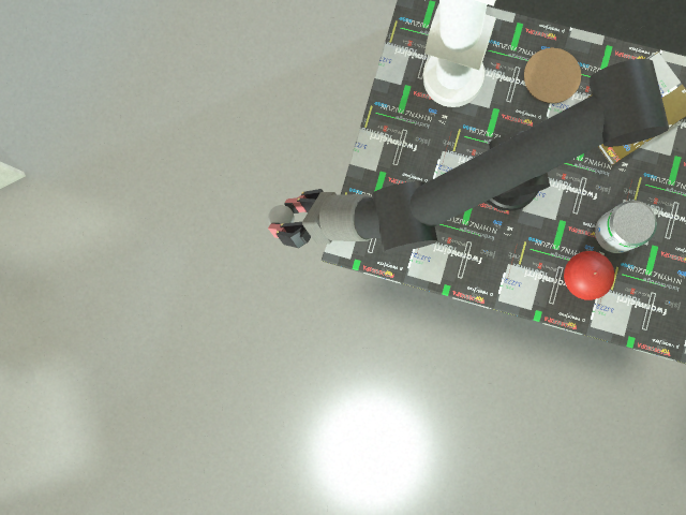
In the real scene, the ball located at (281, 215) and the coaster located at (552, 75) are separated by 0.5 meters, point to point.
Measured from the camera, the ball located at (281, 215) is 1.3 meters away.
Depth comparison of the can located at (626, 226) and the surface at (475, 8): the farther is the can located at (626, 226).
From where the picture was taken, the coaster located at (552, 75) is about 1.4 meters away.
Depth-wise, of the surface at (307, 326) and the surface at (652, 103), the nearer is the surface at (652, 103).
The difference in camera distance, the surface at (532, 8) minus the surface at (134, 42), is -0.3 meters.
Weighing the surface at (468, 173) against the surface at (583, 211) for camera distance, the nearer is the surface at (468, 173).
